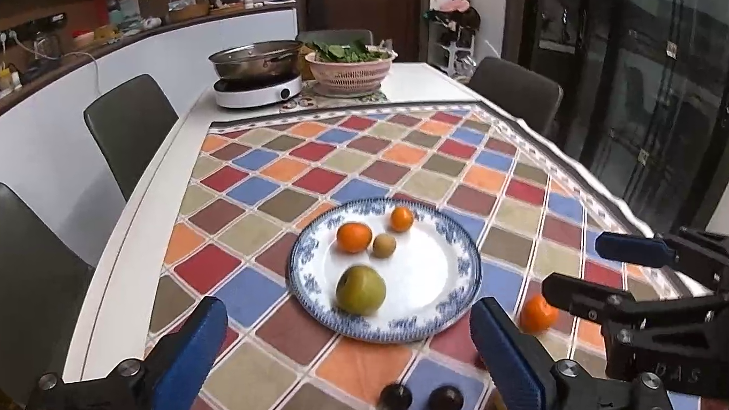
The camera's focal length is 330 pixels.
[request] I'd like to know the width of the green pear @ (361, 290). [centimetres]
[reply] 4.7 centimetres
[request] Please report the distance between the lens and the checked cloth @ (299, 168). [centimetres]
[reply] It's roughly 55.4 centimetres from the lens.
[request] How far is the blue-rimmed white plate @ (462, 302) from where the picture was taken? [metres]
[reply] About 0.310 metres from the camera.
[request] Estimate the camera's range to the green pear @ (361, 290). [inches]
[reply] 11.6 inches or so.
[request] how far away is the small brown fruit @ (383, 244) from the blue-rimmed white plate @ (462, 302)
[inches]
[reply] The distance is about 4.4 inches.
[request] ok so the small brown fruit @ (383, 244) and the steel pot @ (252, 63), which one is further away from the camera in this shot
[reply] The more distant is the steel pot.
